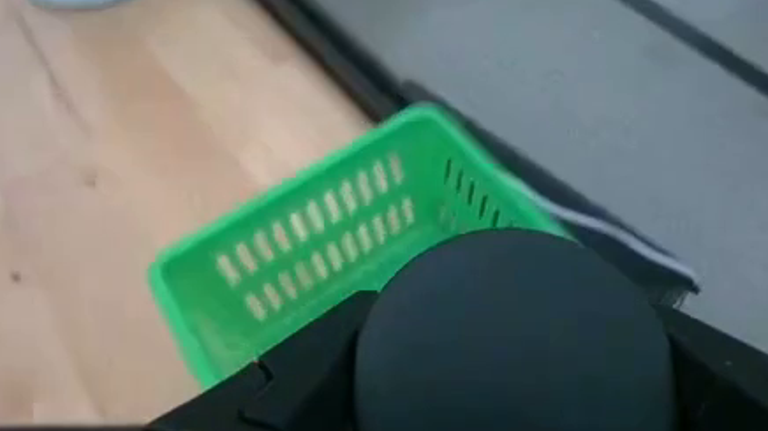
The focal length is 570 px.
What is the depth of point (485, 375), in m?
0.07
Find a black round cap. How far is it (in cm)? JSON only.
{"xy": [516, 403], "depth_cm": 7.3}
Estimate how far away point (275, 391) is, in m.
0.07
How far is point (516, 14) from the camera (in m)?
1.52
